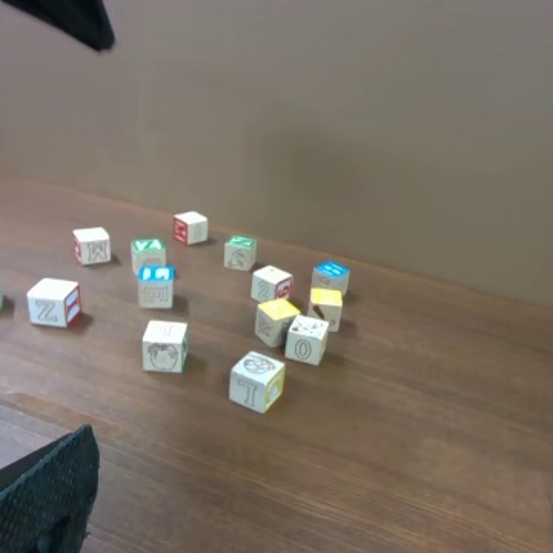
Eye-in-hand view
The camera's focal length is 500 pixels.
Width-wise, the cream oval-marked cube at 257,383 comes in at 4.0 centimeters.
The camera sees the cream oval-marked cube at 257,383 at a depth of 35.6 centimeters.
